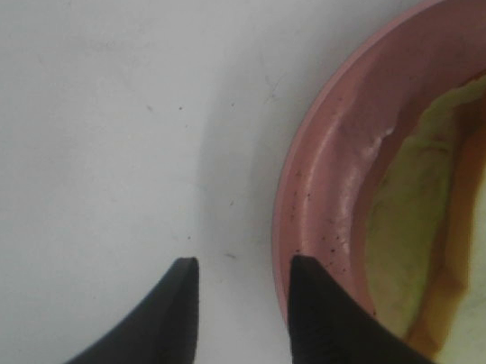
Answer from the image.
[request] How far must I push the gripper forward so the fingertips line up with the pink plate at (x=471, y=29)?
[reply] 10.1 cm
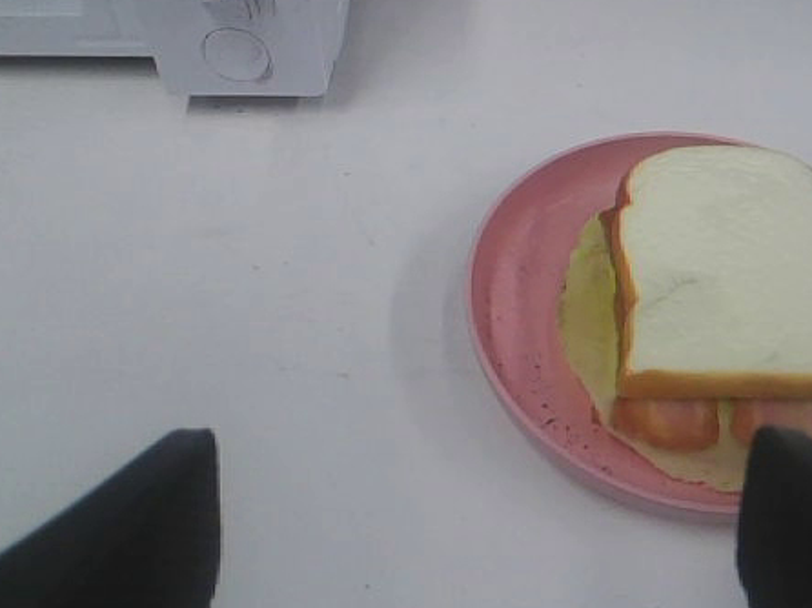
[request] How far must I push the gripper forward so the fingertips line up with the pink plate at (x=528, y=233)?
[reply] 33.4 cm
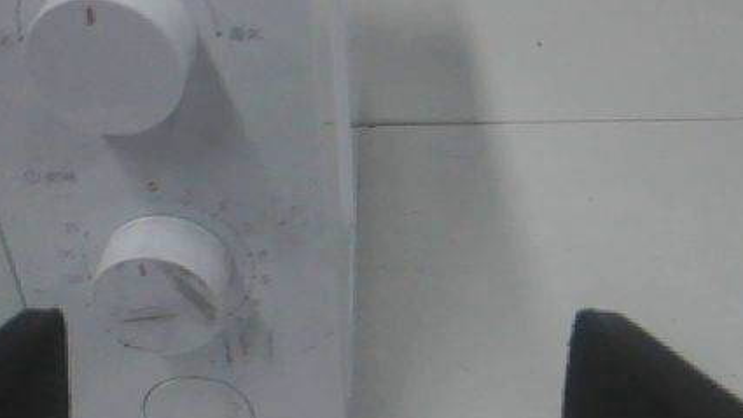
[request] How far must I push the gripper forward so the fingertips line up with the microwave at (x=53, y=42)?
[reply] 9.0 cm
